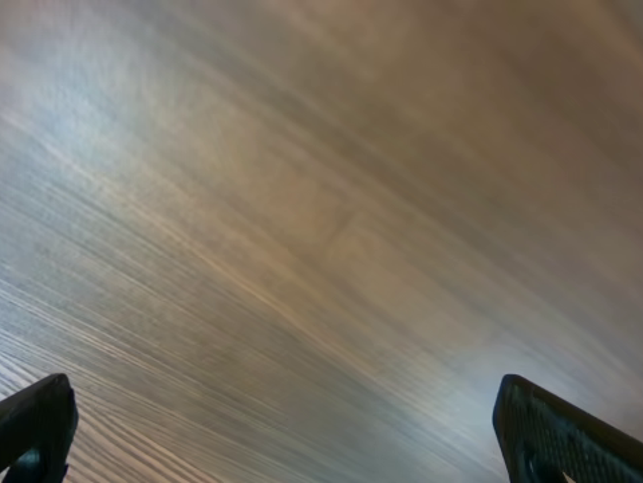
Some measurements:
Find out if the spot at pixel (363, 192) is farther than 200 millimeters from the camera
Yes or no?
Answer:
Yes
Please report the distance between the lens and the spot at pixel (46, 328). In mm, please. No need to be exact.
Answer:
277
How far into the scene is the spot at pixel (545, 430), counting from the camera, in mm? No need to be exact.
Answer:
80
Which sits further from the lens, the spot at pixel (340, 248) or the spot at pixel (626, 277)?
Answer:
spot at pixel (626, 277)
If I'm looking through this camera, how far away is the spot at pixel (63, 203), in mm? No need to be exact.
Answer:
276
